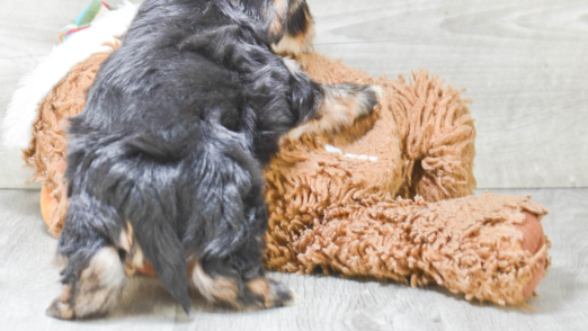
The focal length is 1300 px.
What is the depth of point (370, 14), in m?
0.946
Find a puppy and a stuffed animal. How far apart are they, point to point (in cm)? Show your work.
Puppy: pixel (195, 130), depth ≈ 73.4 cm
Stuffed animal: pixel (335, 181), depth ≈ 79.1 cm
Gap in the image plane ≈ 9.1 cm
Depth gap = 79.1 - 73.4 = 5.7 cm
Straight-line distance = √(gap in the image plane² + depth gap²) = √(9.1² + 5.7²) = 10.7 cm
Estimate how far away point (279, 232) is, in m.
0.800
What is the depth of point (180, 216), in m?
0.722
